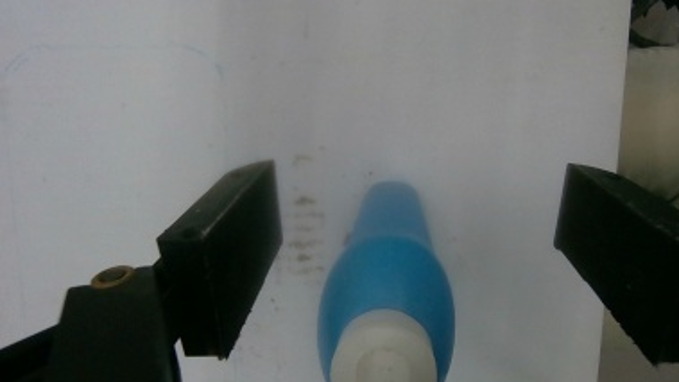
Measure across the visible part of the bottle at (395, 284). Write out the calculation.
True size: about 4.5 cm
Endpoints: (325, 284), (448, 284)
Apparent size = 448 - 325 = 123 px
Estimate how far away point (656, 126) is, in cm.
39.8
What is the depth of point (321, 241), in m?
0.305
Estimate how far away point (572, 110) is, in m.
0.286
